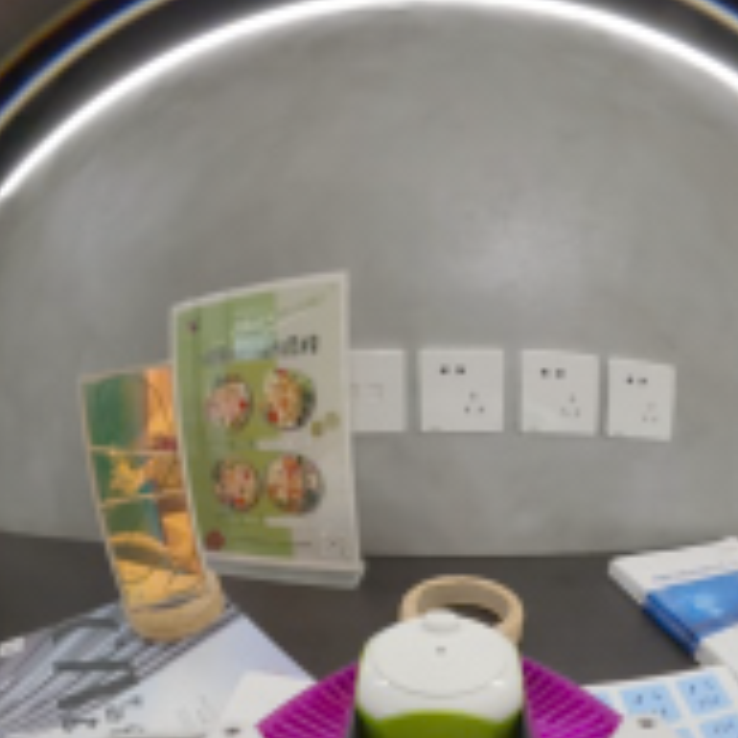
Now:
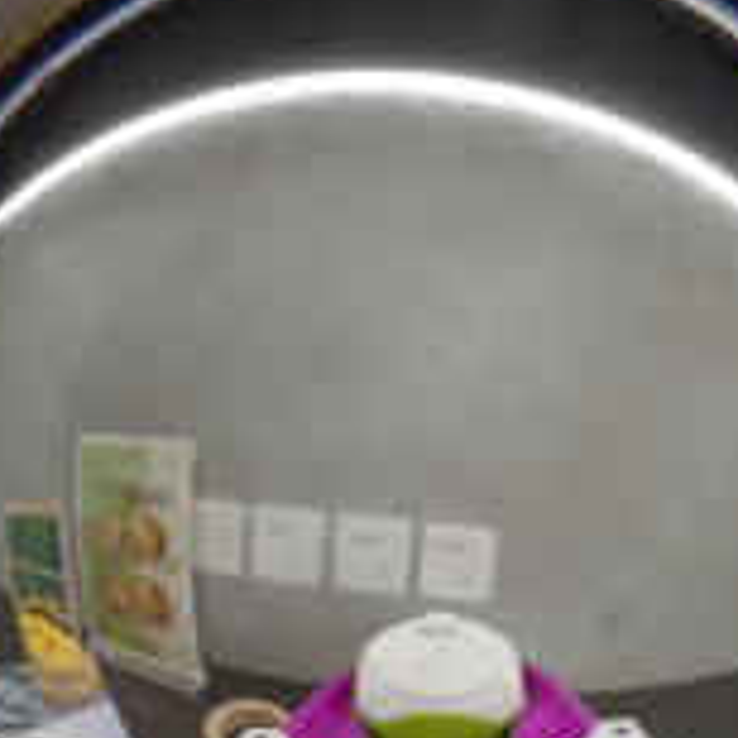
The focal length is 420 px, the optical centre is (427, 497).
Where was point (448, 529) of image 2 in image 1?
[631, 363]
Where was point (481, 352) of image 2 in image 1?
[632, 197]
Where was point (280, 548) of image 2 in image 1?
[454, 392]
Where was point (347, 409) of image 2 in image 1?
[516, 241]
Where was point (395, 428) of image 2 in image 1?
[568, 260]
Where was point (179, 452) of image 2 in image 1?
[327, 287]
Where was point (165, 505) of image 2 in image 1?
[309, 352]
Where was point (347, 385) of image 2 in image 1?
[512, 219]
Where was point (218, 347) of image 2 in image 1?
[352, 190]
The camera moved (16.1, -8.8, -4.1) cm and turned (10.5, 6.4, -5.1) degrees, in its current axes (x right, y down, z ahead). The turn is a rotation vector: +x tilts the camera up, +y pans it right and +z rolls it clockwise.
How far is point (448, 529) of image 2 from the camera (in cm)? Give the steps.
Match in image 1: (631, 363)
Lens distortion: too large to triangulate
Depth by eye ≈ 48.9 cm
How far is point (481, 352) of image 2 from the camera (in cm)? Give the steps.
Match in image 1: (632, 197)
Lens distortion: too large to triangulate
Depth by eye ≈ 47.5 cm
